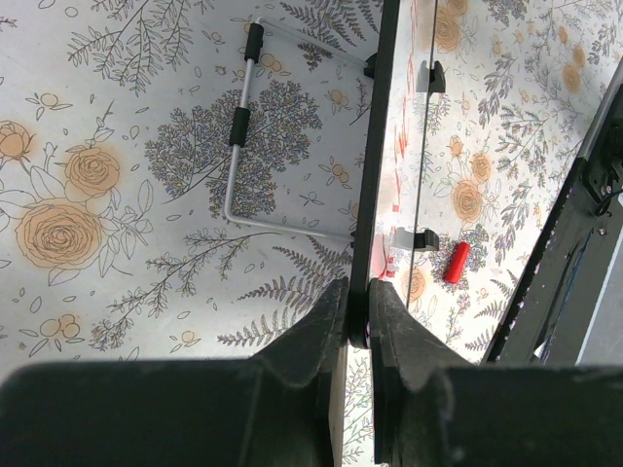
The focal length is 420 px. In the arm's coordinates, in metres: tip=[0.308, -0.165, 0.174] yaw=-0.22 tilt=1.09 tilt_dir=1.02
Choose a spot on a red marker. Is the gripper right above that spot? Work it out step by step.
Red marker: pixel (452, 276)
Spot straight below the gripper: (239, 290)
Offset right in the picture ≈ 0.192 m
Offset up in the picture ≈ 0.012 m
Picture right, in the arm's axes = (cos(yaw), sin(yaw)) = (cos(-0.22), sin(-0.22)) = (0.976, -0.218)
Picture up, in the arm's axes = (-sin(yaw), cos(yaw)) = (0.218, 0.976)
Move = offset right · picture right + offset up · picture up = 0.192 · (0.976, -0.218) + 0.012 · (0.218, 0.976) = (0.190, -0.030) m
Goal = tip + move = (0.308, -0.165) + (0.190, -0.030) = (0.498, -0.195) m
Distance to move = √(0.190² + (-0.030)²) = 0.192 m
Lined up (within 0.02 m)? 0.192 ≥ 0.02, so no
